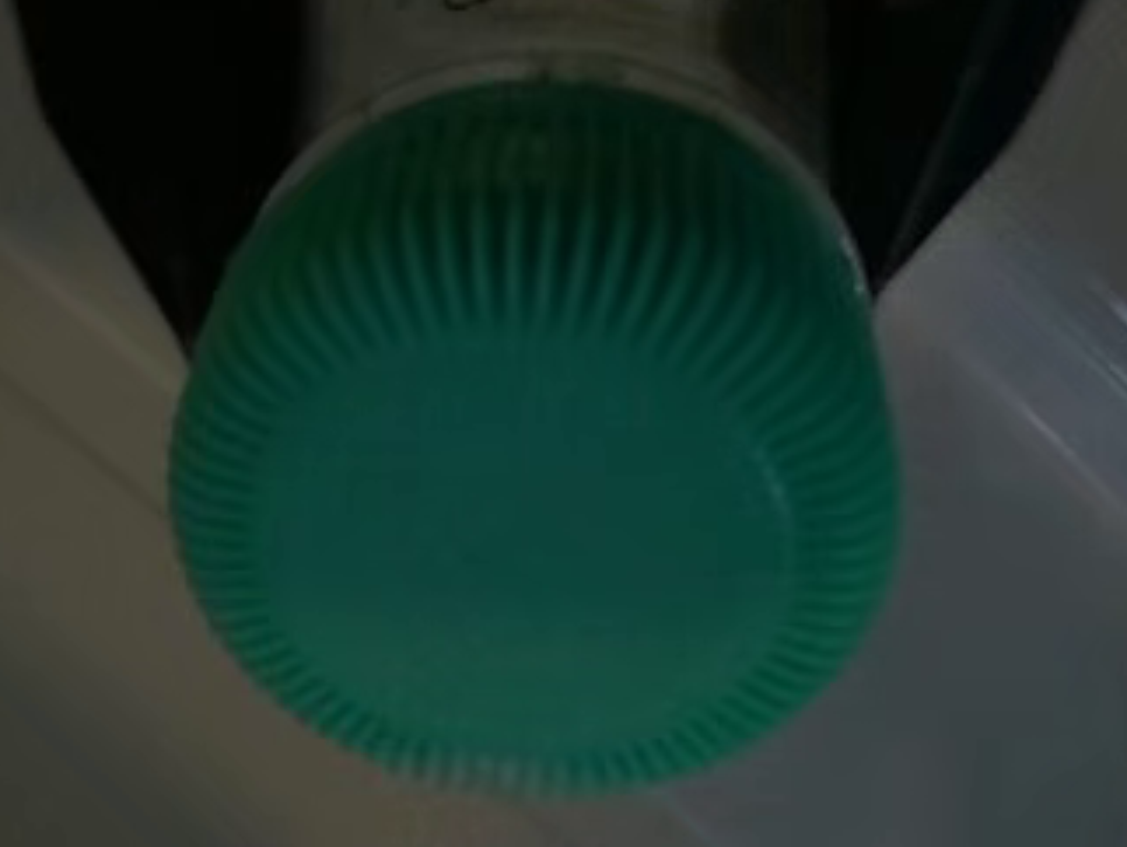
Q1. How wide is the green ribbed cap from the gripper's point of view? [inches] Answer in JSON.
A1. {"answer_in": 1.3}

